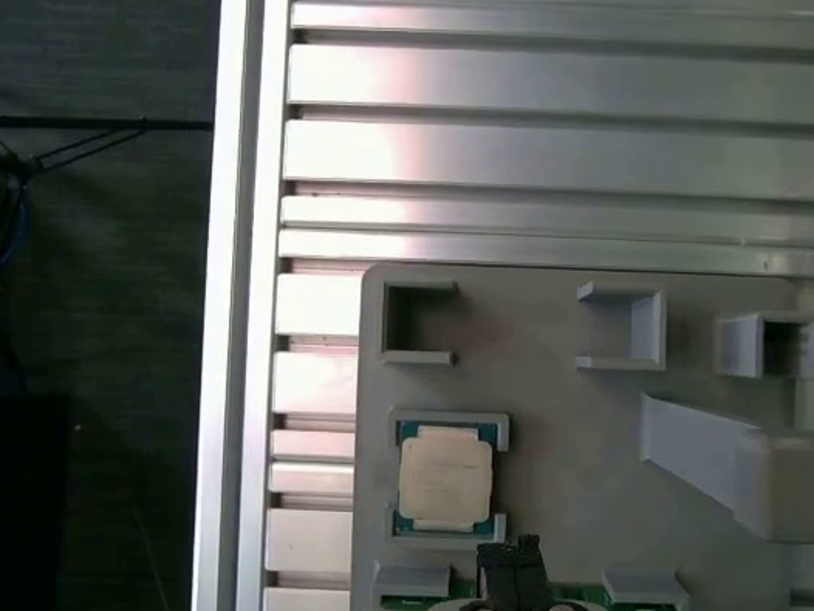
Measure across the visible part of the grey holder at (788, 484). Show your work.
Actual size ≈ 2.7 cm
Opposite edges: (736, 519), (756, 428)
Size in pixels = √((756 - 736)² + (519 - 428)²) = 93 px
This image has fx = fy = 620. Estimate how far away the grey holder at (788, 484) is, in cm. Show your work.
Depth = focal length × actual size / size in pixels = 620 × 2.7 / 93 = 18.0 cm
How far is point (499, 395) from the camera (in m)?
0.305
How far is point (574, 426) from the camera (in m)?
0.304
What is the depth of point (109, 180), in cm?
118.7
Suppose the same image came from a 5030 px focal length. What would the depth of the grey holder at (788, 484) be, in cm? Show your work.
Depth = focal length × actual size / size in pixels = 5030 × 2.7 / 93 = 146.0 cm
